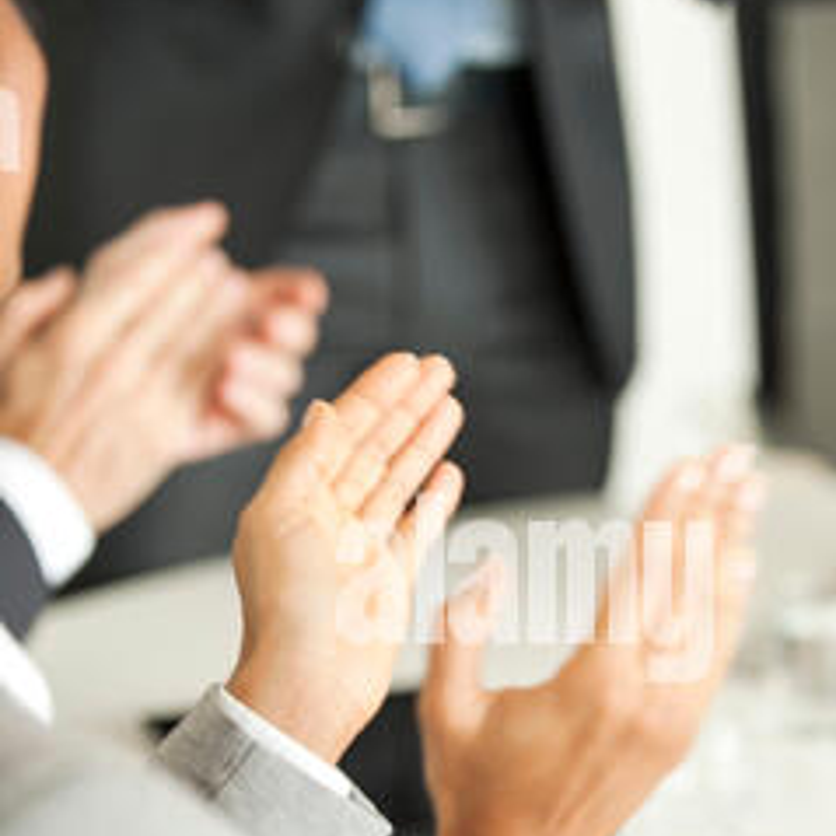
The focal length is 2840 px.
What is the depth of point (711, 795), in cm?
189.0
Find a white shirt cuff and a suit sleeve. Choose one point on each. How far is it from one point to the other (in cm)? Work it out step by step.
White shirt cuff: pixel (285, 746), depth ≈ 130.8 cm
Suit sleeve: pixel (278, 806), depth ≈ 129.3 cm
Gap across the image ≈ 2.7 cm
Depth gap = 130.8 - 129.3 = 1.5 cm
Distance = √(gap across the image² + depth gap²) = √(2.7² + 1.5²) = 3.1 cm
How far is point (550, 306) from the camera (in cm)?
244.6
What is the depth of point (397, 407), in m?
1.345
